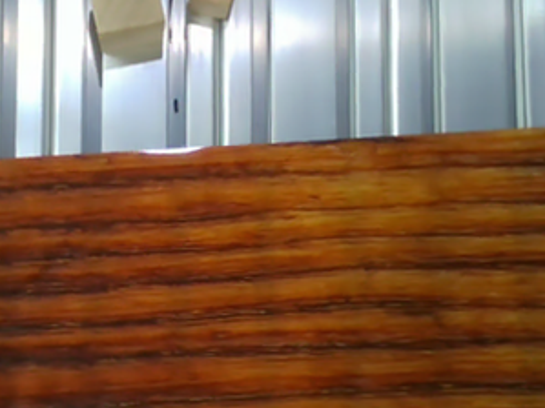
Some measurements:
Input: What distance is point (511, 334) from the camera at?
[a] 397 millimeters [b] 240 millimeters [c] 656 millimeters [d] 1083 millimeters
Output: a
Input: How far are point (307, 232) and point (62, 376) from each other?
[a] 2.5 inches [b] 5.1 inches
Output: b
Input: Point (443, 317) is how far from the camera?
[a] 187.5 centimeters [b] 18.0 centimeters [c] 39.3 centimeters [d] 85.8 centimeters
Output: c
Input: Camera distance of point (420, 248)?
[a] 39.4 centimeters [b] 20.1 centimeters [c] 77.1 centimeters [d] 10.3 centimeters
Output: a
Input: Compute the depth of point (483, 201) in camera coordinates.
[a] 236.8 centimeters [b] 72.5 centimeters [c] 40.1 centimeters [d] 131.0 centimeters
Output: c
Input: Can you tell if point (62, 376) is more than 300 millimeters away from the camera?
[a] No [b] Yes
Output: b
